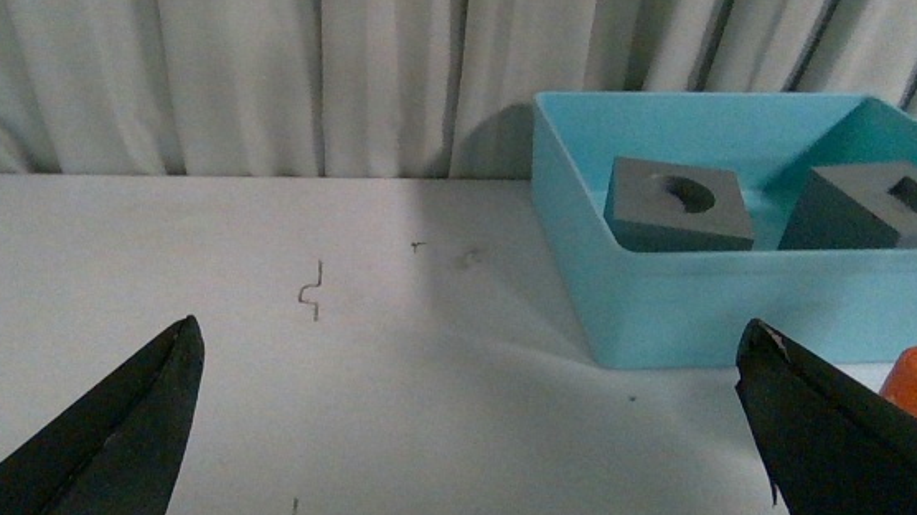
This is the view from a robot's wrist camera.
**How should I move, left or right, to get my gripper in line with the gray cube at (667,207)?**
right

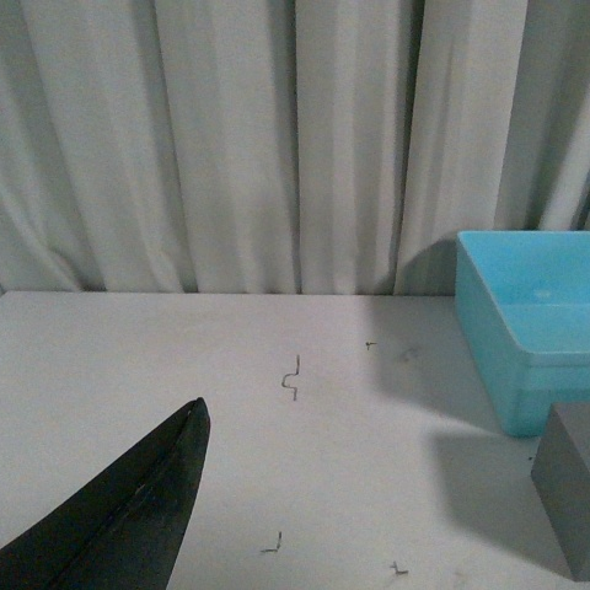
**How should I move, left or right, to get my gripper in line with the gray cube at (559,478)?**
right

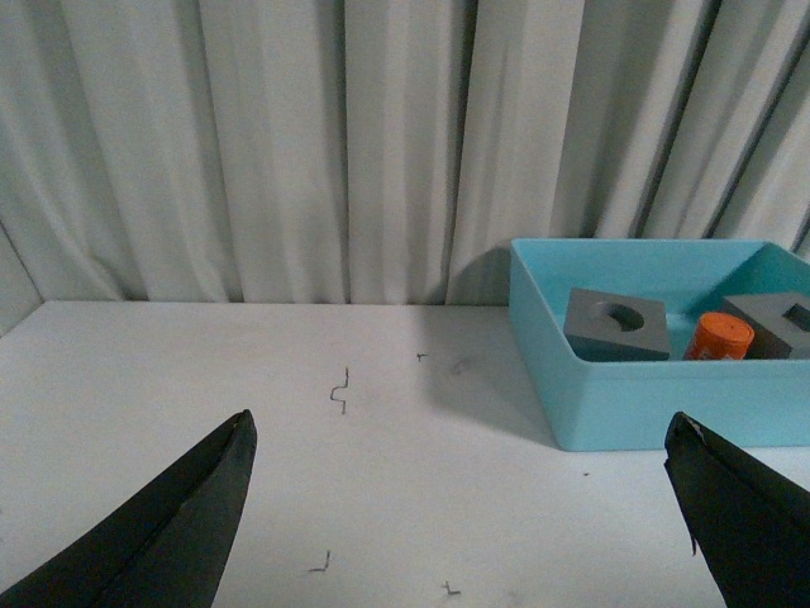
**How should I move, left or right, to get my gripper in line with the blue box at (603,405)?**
right

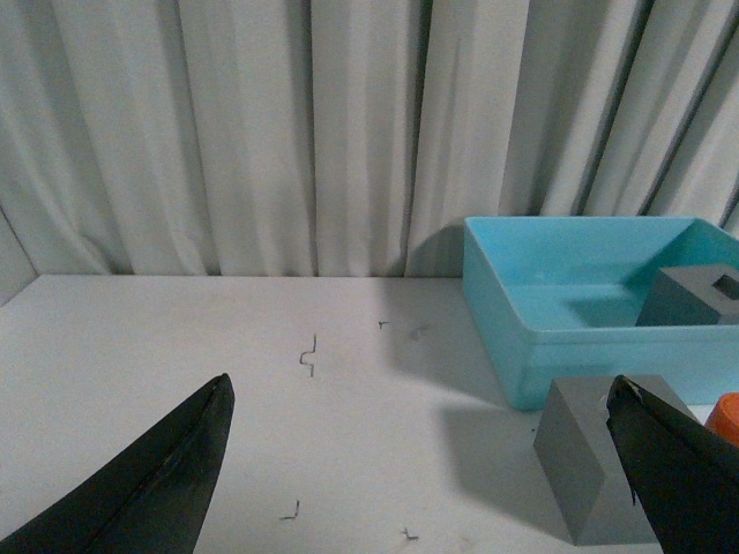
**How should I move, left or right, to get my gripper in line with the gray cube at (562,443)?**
right

